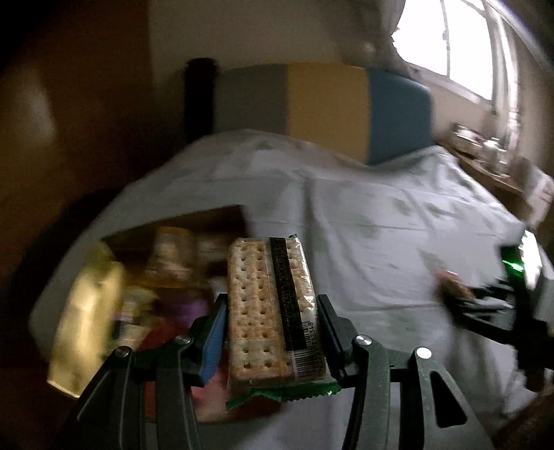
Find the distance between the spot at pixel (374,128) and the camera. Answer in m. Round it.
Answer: Somewhere near 0.79 meters.
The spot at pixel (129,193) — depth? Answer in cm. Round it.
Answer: It's 50 centimeters away.
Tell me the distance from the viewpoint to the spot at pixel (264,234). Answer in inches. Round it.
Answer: About 13 inches from the camera.
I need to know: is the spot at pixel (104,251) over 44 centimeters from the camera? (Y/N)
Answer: N
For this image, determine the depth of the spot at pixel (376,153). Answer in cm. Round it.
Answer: Roughly 85 centimeters.
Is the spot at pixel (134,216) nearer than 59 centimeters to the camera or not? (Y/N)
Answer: Y
